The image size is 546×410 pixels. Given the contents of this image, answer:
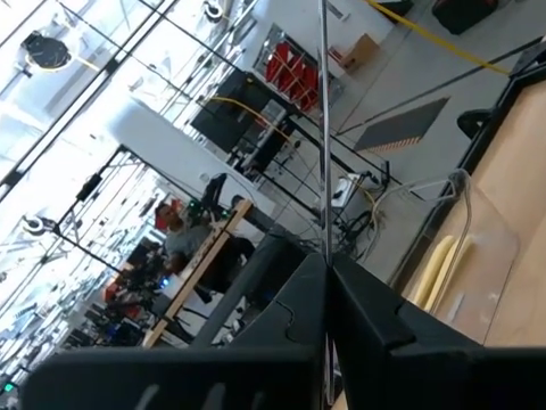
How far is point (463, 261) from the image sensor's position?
1.500 feet

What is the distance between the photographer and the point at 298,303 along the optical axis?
71mm

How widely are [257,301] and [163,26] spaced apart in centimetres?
312.2

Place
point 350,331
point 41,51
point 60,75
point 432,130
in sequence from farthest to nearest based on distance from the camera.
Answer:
point 60,75
point 41,51
point 432,130
point 350,331

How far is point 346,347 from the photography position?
3.28 inches

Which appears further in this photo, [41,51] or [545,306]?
[41,51]

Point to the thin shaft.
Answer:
(324, 216)

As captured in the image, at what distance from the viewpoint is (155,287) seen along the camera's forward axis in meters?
3.104

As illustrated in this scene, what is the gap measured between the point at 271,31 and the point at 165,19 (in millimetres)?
1559

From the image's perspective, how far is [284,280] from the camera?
2603 mm

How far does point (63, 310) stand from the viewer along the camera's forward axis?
384.6cm

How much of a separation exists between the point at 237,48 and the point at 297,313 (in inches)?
196.71

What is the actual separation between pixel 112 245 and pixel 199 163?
3.767 ft

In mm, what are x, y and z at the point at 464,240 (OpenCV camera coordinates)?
(252, 47, 468)

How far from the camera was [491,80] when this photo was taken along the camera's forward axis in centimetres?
254.8

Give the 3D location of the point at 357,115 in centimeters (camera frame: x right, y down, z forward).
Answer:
(113.9, -119.4, 488.1)

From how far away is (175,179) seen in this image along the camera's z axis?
3600 millimetres

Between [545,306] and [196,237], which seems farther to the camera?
[196,237]
